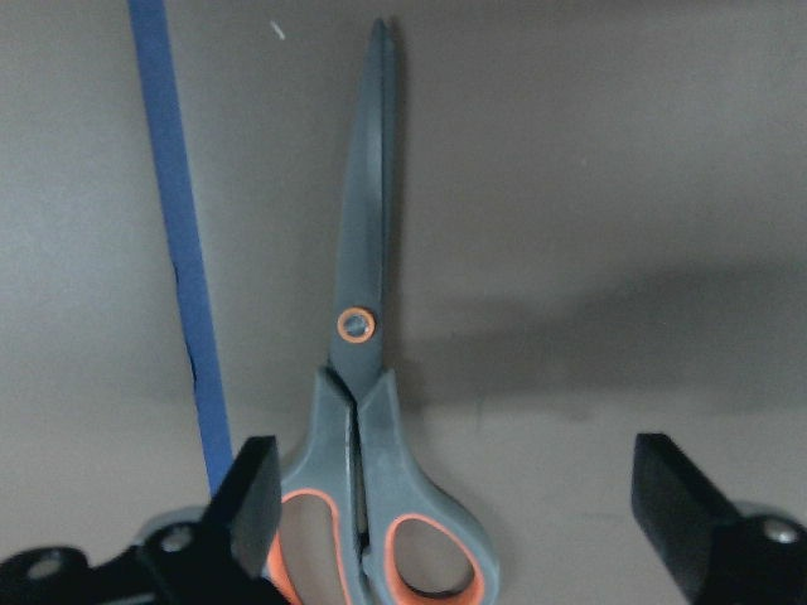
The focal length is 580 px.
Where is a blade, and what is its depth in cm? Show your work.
Location: (368, 179)
Endpoints: (353, 396), (373, 27)
Size in pixels = sqrt((373 - 353)^2 + (396 - 27)^2) = 370 px
Physical size: about 10.2 cm
Depth = focal length * physical size / size in pixels = 580 * 10.2 / 370 = 16.0 cm
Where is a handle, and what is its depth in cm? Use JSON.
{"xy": [401, 494], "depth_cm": 17.9}
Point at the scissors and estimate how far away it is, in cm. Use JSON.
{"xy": [354, 437], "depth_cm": 18.0}
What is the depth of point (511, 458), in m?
0.182
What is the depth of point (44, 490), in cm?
20.1
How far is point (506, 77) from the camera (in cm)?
15.3
